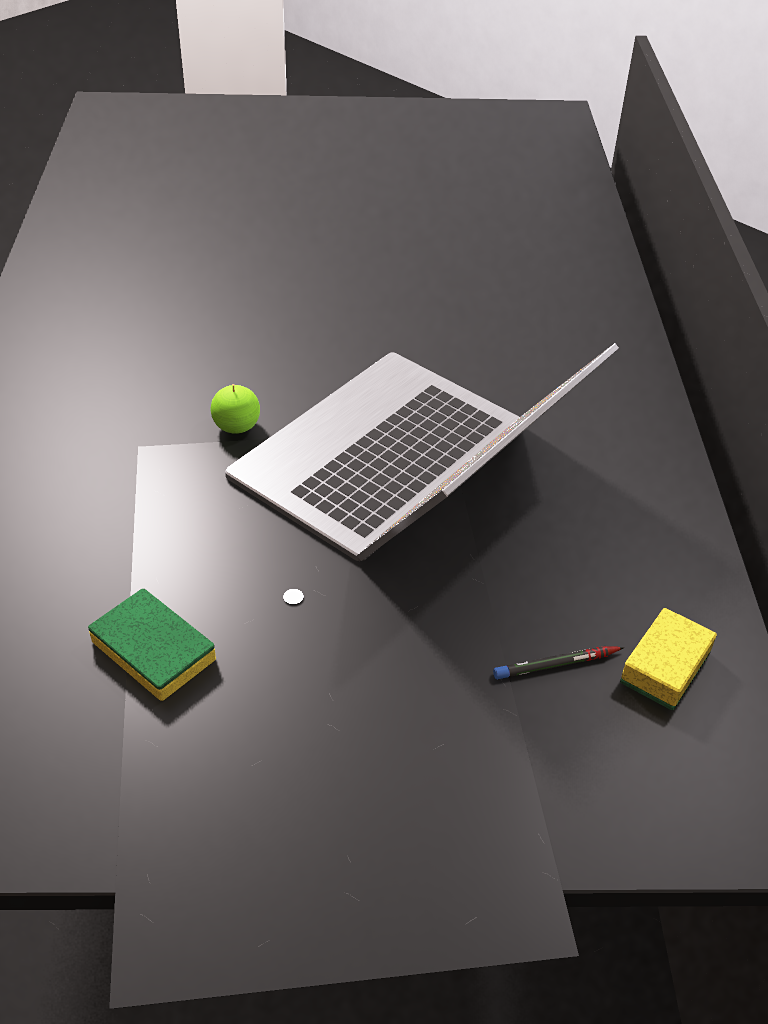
Question: What's the camera depth reading for the spot at <251, 557>?
Answer: 1.213 m.

Question: Please verify whether the lens is less than 2 m from the sponge at <152, 643>. True or false?
Answer: True.

Question: Distance from camera to the marker at <554, 661>: does it exceed 0.8 m? True or false?
Answer: True.

Question: depth from camera for the coin at <293, 597>
Answer: 1.171 m.

